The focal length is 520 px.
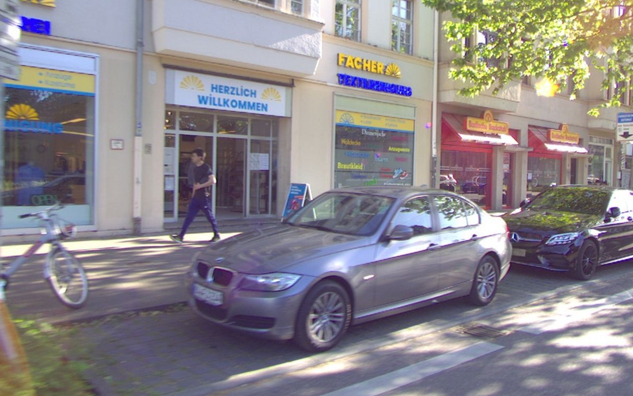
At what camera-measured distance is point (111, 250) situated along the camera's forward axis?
890 centimetres

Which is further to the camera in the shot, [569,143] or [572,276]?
[569,143]

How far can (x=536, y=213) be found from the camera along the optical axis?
28.8ft

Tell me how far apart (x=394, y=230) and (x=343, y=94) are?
9.64 metres

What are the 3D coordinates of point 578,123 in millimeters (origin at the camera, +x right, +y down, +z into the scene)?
(11971, -3261, 23710)

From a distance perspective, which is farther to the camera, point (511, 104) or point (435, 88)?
point (511, 104)

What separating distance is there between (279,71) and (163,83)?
3084 mm

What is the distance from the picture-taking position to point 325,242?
4752 millimetres

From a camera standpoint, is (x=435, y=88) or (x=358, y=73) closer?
(x=358, y=73)

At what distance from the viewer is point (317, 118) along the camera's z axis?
13.9 m

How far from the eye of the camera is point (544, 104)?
21693 mm

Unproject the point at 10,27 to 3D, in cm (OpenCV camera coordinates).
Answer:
(-263, -141, 446)

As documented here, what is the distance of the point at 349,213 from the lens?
6932 mm

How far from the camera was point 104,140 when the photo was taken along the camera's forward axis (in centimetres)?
1049

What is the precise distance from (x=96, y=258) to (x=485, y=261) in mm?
5737

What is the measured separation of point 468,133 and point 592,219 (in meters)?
10.6

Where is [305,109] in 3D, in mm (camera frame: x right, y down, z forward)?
(-291, -2235, 13683)

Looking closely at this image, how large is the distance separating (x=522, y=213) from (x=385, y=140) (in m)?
9.93

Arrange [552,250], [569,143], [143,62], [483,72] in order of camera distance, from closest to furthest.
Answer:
[552,250] → [143,62] → [483,72] → [569,143]

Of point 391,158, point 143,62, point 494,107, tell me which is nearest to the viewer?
point 143,62

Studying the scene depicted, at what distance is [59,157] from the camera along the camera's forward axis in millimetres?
17650

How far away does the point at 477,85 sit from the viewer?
1495cm

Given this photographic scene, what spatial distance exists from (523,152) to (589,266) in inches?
528
